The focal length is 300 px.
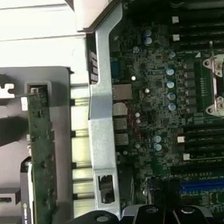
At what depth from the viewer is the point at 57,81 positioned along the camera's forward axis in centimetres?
37.1

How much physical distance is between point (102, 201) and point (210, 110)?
0.627 ft

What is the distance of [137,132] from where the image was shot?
0.34 m

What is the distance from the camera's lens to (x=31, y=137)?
0.974 feet

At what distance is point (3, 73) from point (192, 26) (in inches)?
9.31

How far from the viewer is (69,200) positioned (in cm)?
38.1

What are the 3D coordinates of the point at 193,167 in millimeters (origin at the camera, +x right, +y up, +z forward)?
(96, -66, 342)

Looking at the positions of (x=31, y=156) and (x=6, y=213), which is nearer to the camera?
(x=31, y=156)

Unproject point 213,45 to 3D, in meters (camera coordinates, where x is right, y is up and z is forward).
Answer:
(0.119, 0.078, 0.334)

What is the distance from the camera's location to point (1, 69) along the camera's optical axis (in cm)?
37.9

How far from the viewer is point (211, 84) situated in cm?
33.7

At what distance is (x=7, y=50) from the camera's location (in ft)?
1.25

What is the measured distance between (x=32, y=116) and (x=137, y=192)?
151 mm

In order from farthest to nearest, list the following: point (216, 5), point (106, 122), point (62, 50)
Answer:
point (62, 50), point (216, 5), point (106, 122)

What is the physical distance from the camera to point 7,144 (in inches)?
13.98

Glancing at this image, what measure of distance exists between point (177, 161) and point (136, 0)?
0.19 m
